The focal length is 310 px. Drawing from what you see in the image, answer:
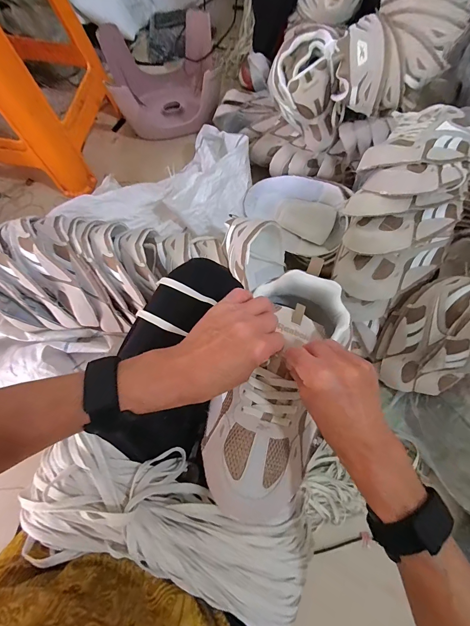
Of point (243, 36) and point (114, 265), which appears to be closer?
point (114, 265)

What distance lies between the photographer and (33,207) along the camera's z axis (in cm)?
82.1

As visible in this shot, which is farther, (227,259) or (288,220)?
(288,220)

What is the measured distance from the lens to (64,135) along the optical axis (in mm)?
753

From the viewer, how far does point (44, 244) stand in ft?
1.81

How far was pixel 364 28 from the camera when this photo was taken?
55.7 cm

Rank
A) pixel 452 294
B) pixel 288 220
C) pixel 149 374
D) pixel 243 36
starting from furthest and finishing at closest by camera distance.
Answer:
pixel 243 36
pixel 288 220
pixel 452 294
pixel 149 374

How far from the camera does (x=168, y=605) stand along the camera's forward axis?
278 millimetres

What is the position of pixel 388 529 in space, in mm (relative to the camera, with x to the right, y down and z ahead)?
(115, 163, 230)

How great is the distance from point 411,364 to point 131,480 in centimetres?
52.3

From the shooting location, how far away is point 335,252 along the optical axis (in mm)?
656

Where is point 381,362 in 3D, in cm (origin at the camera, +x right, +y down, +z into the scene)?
(29.7, 10.1, 62.4)

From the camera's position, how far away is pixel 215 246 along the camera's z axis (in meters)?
0.62

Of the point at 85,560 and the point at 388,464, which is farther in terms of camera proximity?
the point at 85,560

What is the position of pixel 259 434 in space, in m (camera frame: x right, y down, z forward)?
(0.025, 0.120, 0.305)

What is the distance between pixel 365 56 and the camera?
55.6cm

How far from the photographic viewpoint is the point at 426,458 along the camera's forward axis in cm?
64.0

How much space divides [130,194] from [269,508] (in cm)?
70.0

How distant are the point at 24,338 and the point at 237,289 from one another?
1.708ft

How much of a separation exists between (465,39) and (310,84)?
687mm

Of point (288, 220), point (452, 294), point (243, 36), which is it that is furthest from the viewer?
point (243, 36)

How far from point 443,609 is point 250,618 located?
16.9 centimetres

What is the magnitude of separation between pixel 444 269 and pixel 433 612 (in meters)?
0.56
